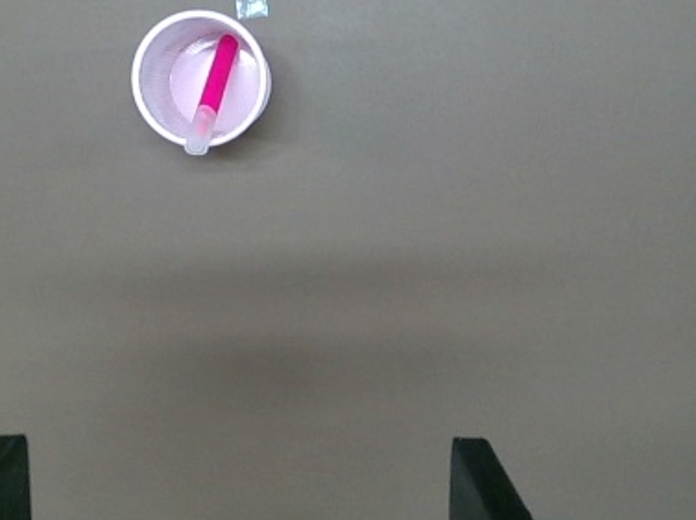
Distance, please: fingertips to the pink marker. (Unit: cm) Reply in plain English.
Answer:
Measured at the fingertips, my distance to the pink marker is 31.8 centimetres.
